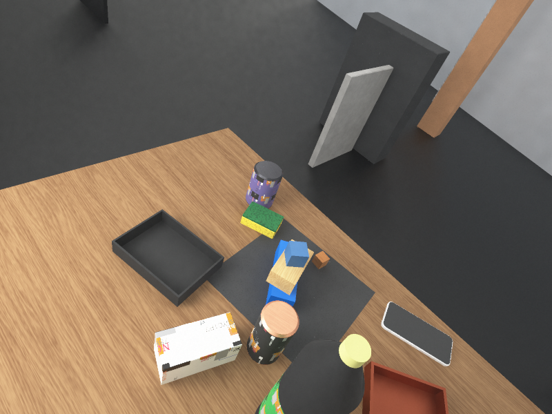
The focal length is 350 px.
How far do you reckon the block at (296, 254) is from the can at (272, 332)? In metres, please.
0.170 m
How far into the scene is the spot at (337, 312), counting from the camera? In metres, please.
0.763 m
I'm checking: the sponge at (261, 219) further than 0.4 m from the camera? Answer yes or no.
Yes
Tell me the distance from the camera to the box at (196, 347). In metres, please.
0.568 m
Tell me the distance from the camera to the can at (272, 332). In metres, please.
0.563 m
What's the distance from my viewpoint to the block at (296, 254)? In metres, please.
0.687 m
The spot at (303, 190) or the spot at (251, 208), which one's closer?
The spot at (251, 208)
Is the spot at (540, 354) more remote from the camera than the spot at (9, 379)? Answer yes or no.
Yes
